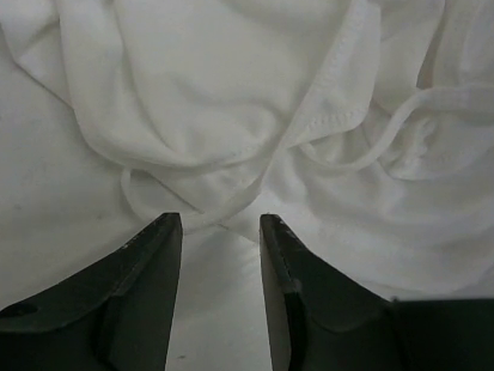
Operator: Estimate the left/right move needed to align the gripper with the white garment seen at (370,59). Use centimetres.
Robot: The off-center distance of the white garment from the gripper centerline is 4.8 centimetres right.
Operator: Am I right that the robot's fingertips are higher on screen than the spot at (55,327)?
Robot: Yes.
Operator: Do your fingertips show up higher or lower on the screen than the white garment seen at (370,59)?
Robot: In the frame, the fingertips appear lower than the white garment seen at (370,59).
